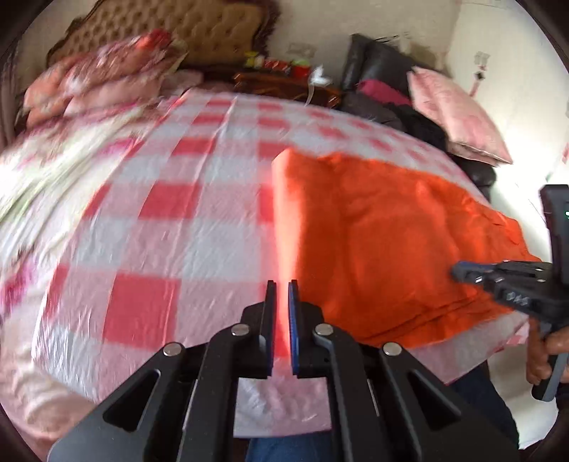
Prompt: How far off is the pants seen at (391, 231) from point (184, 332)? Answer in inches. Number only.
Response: 7.6

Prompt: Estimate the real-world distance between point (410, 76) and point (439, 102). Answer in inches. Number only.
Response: 11.0

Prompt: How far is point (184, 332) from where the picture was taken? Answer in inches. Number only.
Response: 4.6

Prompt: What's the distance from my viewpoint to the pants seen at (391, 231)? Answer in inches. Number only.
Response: 7.7

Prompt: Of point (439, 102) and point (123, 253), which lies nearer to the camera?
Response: point (123, 253)

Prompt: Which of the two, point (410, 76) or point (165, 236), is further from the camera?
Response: point (410, 76)

